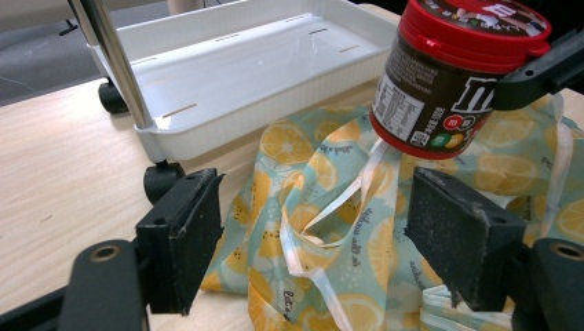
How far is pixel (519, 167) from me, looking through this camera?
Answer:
0.24m.
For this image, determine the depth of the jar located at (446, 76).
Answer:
0.14m.
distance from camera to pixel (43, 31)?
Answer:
1.86m.
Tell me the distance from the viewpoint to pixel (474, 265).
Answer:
0.06m.
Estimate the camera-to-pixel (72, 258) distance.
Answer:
0.23m.
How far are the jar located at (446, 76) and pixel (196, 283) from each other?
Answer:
0.14m.
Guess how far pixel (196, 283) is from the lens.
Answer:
0.08m.
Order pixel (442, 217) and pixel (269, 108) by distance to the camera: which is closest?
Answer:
Pixel (442, 217).
